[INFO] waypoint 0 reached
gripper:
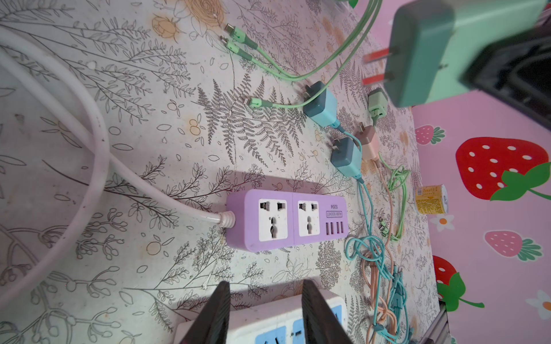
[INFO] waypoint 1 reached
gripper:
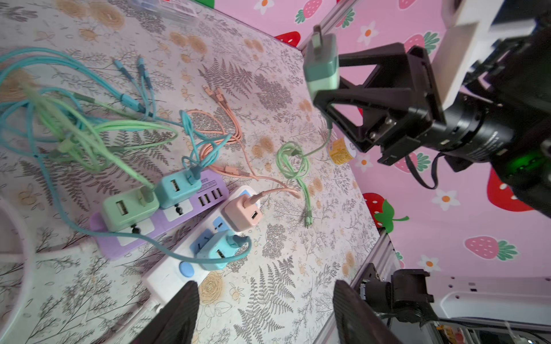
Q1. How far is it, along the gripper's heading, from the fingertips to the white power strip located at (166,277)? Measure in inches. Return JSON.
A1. {"answer_in": 3.5}

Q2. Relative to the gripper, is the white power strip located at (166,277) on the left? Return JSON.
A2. {"answer": true}

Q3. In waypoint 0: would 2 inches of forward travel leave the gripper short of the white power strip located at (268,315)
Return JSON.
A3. {"answer": false}

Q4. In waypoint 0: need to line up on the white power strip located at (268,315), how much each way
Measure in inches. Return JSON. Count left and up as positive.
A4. {"left_in": -0.1, "up_in": -3.2}

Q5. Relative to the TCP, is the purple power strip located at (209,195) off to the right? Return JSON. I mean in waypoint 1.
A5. {"answer": false}

